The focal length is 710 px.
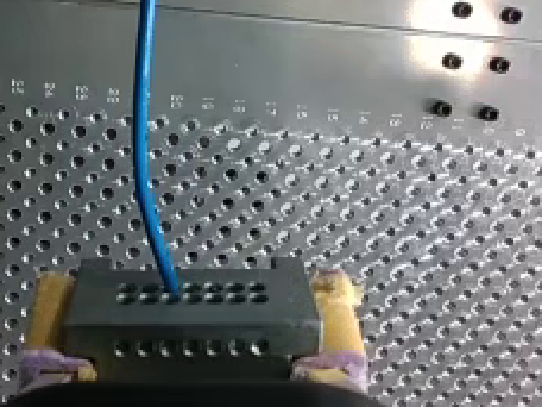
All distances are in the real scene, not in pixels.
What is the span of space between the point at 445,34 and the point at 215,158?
163 mm

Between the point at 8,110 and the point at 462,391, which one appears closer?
the point at 8,110

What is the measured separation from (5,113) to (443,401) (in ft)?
1.212

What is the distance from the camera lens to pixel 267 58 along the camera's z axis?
45.0cm

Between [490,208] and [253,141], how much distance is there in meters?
0.167

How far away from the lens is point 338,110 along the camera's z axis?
18.37 inches

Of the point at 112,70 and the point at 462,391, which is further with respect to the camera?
the point at 462,391

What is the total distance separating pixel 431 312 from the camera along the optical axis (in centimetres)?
52.0

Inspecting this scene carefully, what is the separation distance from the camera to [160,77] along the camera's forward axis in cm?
44.5

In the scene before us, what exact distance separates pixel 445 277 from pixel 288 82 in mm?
177

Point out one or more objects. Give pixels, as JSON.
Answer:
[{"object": "connector", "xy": [191, 305]}]

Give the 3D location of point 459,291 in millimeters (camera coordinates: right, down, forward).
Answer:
(130, 61, 518)

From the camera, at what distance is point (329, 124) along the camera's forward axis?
0.469 metres

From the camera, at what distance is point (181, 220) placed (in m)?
0.476

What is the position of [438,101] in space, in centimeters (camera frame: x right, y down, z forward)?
(10.6, -6.5, 47.3)

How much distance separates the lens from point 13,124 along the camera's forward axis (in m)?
0.445

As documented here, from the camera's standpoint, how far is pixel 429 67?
1.526 ft
